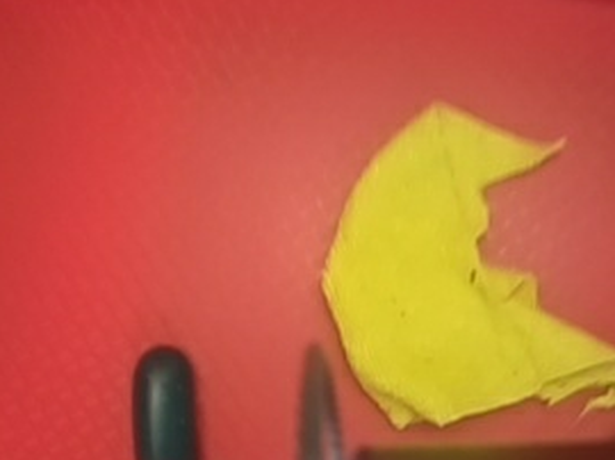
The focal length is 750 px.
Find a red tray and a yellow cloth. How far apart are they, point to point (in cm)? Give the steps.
Red tray: at (156, 80), depth ≈ 31.9 cm
Yellow cloth: at (449, 338), depth ≈ 27.3 cm
Gap across the image ≈ 15.7 cm
Depth gap = 31.9 - 27.3 = 4.6 cm
Distance = sqrt(gap across the image^2 + depth gap^2) = sqrt(15.7^2 + 4.6^2) = 16.4 cm
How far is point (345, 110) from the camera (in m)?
0.31
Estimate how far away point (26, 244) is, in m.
0.32
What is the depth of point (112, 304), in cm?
31.3
